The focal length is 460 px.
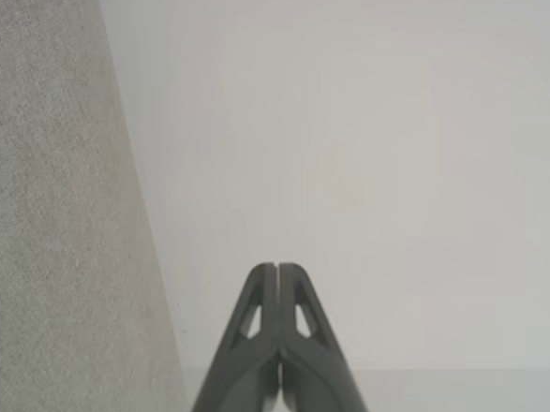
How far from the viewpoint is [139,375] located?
0.317m

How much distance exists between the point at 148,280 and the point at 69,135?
0.140m

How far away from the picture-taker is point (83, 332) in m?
0.242

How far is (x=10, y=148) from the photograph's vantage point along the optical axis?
189 millimetres

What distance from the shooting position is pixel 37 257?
0.205m

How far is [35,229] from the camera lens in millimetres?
204

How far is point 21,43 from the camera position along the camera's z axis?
0.646ft

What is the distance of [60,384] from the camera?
220 millimetres

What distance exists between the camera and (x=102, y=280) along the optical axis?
0.264 metres

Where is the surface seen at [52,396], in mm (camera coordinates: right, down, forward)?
(-104, 89, 215)

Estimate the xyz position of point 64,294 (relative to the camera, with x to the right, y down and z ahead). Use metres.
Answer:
(-0.102, 0.043, 0.225)

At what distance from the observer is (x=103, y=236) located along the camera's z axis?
0.265 metres

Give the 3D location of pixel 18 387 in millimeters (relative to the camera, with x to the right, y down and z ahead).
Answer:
(-107, 76, 192)
